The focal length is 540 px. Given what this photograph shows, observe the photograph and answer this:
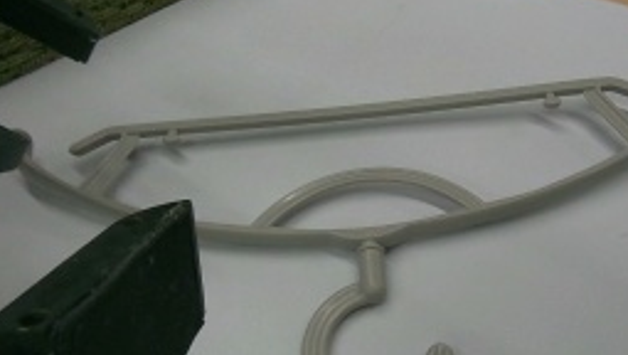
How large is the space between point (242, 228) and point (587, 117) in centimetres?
21.3

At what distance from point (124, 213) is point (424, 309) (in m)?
0.168

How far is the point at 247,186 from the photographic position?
311 mm

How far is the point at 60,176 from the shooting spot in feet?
1.120

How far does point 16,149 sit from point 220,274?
10.1 centimetres

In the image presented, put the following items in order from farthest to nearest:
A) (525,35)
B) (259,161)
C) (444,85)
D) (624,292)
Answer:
(525,35)
(444,85)
(259,161)
(624,292)

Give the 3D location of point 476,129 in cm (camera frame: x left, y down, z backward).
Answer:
(-9.9, -2.9, -31.4)

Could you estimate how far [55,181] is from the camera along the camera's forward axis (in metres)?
0.323

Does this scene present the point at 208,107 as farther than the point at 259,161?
Yes

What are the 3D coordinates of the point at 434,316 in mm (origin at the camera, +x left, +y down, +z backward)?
(-54, 62, -232)

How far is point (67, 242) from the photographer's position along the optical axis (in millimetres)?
301

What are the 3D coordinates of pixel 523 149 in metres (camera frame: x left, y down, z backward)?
(-0.121, -0.017, -0.296)

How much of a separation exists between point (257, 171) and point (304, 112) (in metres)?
0.048

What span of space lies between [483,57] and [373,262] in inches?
7.63

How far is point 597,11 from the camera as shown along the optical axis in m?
0.388

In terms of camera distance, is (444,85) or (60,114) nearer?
(444,85)

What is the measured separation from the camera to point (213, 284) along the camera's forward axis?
10.46 inches

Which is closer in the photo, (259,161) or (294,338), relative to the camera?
(294,338)

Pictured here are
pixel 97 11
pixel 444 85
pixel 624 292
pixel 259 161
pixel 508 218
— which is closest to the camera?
pixel 624 292

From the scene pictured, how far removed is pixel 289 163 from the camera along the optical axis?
1.045ft

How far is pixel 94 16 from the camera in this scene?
44.6 cm

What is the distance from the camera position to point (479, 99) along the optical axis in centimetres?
31.8
